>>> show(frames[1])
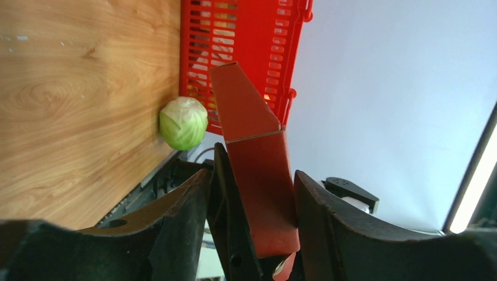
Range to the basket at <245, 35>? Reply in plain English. About 19.0 inches.
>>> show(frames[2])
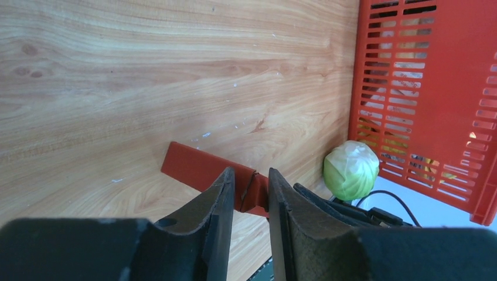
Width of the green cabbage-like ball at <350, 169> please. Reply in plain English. That'd be about 3.7 inches.
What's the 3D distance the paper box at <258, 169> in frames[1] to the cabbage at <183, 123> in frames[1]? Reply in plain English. It's about 13.6 inches.
